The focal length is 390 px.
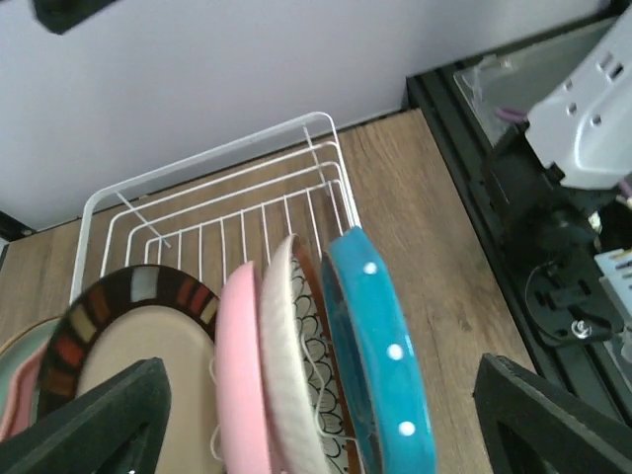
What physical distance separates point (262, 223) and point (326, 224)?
0.292ft

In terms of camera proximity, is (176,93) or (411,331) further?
(176,93)

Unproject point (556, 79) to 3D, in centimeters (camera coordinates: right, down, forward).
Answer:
(30.5, -20.8, 49.4)

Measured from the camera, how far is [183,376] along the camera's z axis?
1.046 feet

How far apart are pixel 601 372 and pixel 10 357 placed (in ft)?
1.525

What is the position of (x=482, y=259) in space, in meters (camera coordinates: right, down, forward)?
(0.171, 0.020, 0.406)

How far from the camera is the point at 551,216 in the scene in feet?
0.904

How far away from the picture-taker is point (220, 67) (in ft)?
1.682

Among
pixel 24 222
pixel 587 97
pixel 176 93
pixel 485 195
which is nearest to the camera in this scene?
pixel 587 97

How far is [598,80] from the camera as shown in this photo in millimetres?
228

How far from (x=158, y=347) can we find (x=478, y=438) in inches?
11.05

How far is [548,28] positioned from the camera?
0.539 meters

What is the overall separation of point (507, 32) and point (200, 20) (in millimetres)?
412

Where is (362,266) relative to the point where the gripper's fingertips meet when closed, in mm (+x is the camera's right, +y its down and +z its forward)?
(22, -21, 111)

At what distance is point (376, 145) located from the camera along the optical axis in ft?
1.718

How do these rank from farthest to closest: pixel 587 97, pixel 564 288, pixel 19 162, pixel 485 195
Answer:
1. pixel 19 162
2. pixel 485 195
3. pixel 564 288
4. pixel 587 97

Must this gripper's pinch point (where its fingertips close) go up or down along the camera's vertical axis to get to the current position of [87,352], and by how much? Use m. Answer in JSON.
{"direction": "down", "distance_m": 0.038}

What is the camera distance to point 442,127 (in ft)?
1.658

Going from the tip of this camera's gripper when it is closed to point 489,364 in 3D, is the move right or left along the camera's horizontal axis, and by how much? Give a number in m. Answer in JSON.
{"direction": "right", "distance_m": 0.040}

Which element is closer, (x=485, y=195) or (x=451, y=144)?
(x=485, y=195)

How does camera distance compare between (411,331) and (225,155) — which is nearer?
(411,331)

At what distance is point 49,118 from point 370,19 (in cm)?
46.1

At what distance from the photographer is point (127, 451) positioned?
0.083 metres

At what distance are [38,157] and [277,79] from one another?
0.390m

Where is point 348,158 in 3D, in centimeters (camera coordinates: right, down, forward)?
(3.8, -11.1, 52.6)

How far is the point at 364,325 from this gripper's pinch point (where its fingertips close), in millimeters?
98

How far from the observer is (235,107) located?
0.566 m
